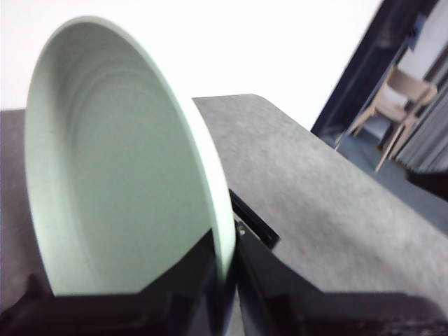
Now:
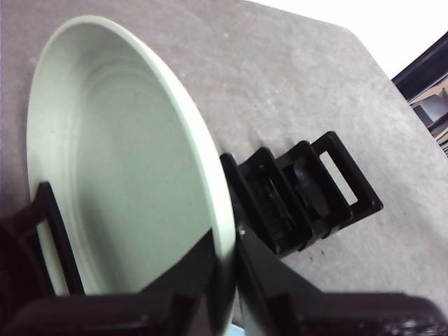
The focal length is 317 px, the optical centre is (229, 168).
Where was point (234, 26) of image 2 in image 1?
hidden
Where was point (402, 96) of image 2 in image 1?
[312, 135]
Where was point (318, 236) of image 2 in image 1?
hidden
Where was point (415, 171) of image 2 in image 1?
[332, 196]
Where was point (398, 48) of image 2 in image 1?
[308, 94]
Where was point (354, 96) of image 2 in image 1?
[265, 148]
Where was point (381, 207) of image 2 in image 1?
[278, 239]
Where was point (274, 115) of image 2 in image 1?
hidden
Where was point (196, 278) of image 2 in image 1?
on the gripper
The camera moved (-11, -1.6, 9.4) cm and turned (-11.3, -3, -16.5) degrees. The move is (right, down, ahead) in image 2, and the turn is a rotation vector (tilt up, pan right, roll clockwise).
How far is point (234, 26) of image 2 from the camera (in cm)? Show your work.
Same point in image 1: hidden, so can't triangulate
Depth ≈ 61.5 cm
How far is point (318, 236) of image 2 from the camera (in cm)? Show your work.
Same point in image 1: hidden, so can't triangulate
Depth ≈ 39.1 cm
